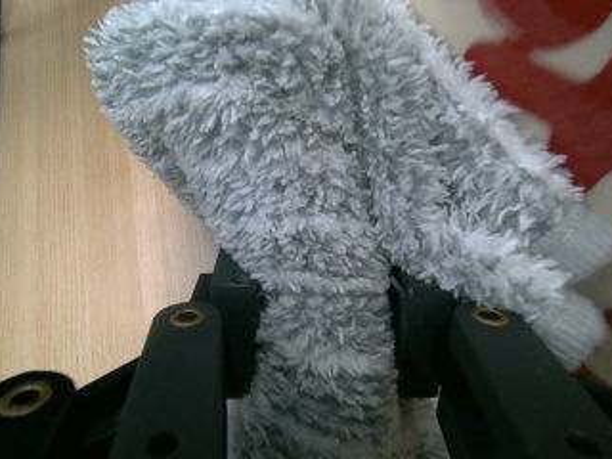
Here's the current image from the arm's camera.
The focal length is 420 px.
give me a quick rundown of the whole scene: A black two-jaw gripper is pinching a fluffy grey item, possibly a sock or pair of socks, that fans out above the jaws. A light wood-grain surface is on the left, and something with a red and off-white pattern is at the upper right.
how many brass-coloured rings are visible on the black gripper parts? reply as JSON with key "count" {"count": 3}
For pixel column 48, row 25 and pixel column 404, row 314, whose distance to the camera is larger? pixel column 48, row 25
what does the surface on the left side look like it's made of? light wood or wood-look laminate
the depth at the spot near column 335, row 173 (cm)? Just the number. 7.9
